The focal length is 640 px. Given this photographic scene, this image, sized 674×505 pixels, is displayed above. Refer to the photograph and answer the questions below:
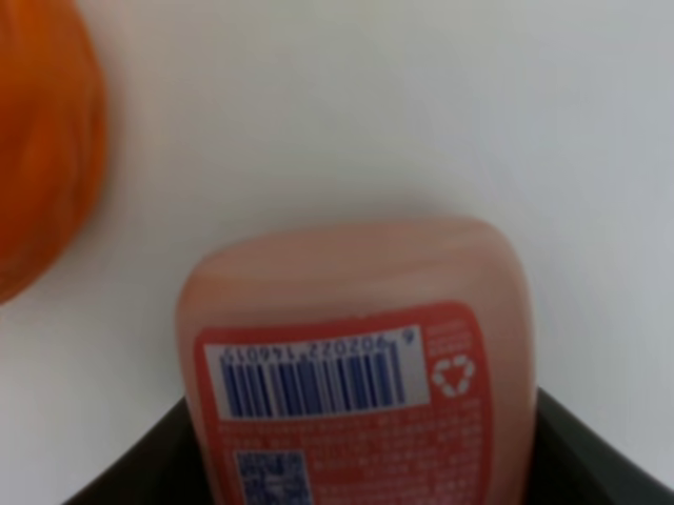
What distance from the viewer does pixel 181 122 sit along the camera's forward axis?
0.117m

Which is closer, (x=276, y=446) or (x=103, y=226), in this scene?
(x=276, y=446)

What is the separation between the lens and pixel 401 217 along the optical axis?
4.73 inches

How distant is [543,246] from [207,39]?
7.2 centimetres

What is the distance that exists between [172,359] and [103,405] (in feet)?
0.063

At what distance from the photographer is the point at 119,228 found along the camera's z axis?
0.405 ft

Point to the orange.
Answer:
(42, 147)

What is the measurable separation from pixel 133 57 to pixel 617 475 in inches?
4.03

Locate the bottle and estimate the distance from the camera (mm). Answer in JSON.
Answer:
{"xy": [348, 368], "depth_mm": 85}

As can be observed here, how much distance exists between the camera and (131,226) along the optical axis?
0.123 m

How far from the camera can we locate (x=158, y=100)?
0.116m

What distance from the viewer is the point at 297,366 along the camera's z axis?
0.085 m

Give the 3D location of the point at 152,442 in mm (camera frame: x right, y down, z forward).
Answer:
(-29, 28, 98)

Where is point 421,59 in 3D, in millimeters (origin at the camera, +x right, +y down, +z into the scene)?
(14, -35, 112)

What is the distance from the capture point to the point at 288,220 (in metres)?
0.121

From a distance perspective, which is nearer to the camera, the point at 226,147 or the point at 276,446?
the point at 276,446

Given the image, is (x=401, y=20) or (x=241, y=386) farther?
(x=401, y=20)

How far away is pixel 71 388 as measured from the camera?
5.32 inches

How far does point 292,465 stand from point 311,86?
0.211 ft
